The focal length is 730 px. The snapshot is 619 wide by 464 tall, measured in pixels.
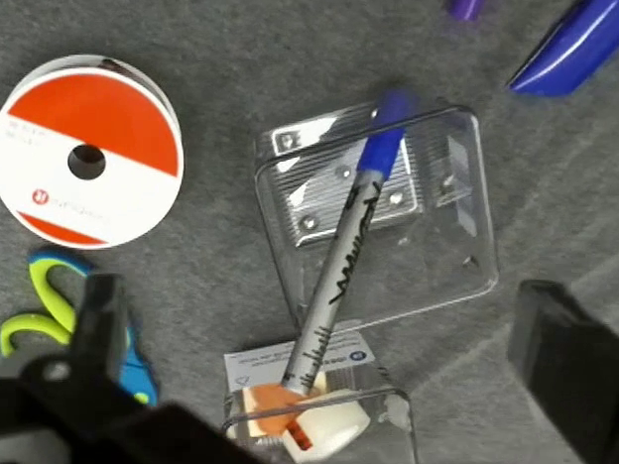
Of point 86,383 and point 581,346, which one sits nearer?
point 86,383

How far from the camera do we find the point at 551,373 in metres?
0.16

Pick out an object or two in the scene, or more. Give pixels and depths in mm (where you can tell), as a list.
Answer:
- red-and-white ribbon spool (85, 155): 359 mm
- clear bins (379, 283)
- blue cap (384, 143): 379 mm

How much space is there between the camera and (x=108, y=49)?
0.36 metres

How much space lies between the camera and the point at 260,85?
384 mm

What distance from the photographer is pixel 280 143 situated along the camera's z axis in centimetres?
40.1

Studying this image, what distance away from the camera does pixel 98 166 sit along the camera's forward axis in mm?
362

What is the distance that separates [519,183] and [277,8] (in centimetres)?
17.4

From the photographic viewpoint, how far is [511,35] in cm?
39.9

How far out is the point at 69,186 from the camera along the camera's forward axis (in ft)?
1.20

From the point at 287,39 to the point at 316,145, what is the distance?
0.197ft

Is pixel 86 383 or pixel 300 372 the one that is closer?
pixel 86 383

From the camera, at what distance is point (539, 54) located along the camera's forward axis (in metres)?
0.40

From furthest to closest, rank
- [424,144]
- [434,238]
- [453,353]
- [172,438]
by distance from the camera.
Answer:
[453,353] > [434,238] > [424,144] > [172,438]

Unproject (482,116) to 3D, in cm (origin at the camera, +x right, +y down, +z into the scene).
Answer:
(9.2, -6.3, 41.7)

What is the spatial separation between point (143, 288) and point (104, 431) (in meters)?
0.34

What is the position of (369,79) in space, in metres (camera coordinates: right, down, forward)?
(0.031, -0.081, 0.395)

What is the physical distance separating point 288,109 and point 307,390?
0.483 ft
